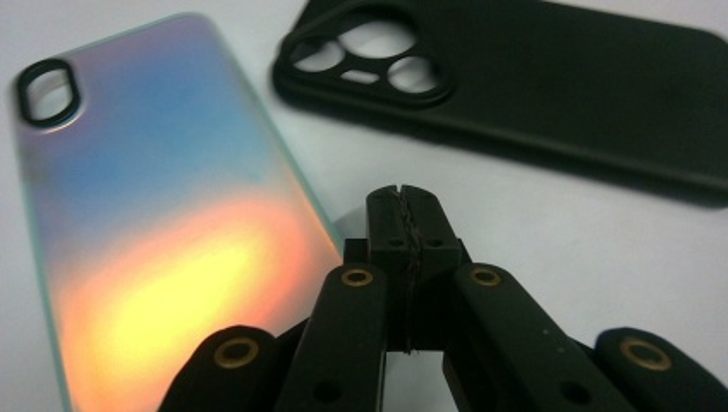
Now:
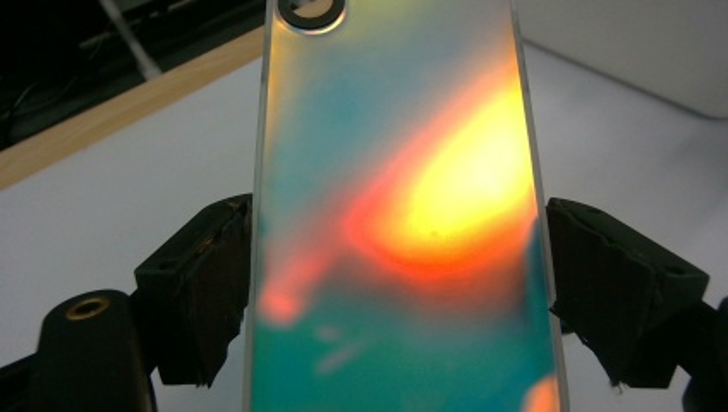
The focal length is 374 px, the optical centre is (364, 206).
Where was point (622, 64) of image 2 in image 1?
out of view
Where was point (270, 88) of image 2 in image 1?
moved
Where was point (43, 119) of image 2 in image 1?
out of view
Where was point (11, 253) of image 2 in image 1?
out of view
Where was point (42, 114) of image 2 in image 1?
out of view
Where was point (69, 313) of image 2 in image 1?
on the gripper
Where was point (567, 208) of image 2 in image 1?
on the gripper
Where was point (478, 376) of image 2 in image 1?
out of view
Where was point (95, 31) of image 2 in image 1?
out of view
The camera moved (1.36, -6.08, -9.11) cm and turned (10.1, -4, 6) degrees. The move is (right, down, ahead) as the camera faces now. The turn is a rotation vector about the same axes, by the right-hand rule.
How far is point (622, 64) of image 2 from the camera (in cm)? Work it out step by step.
Same point in image 1: out of view, so can't triangulate
Estimated depth: about 30.1 cm
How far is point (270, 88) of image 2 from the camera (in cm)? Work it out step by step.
Same point in image 1: it moved, so can't triangulate
Estimated depth: about 8.6 cm
